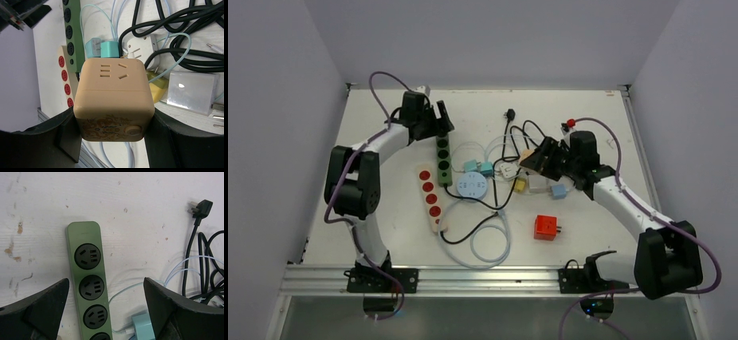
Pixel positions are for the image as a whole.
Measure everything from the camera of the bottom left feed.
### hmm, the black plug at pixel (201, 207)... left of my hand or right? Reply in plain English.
From the hand's current position, the black plug at pixel (201, 207) is to the right.

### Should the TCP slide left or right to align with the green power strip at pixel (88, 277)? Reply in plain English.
With respect to the fingers, the green power strip at pixel (88, 277) is located on the left.

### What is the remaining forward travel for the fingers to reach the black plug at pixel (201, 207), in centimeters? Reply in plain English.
Moving straight along its axis, the tool tip reaches the level of the black plug at pixel (201, 207) after 18.6 cm.

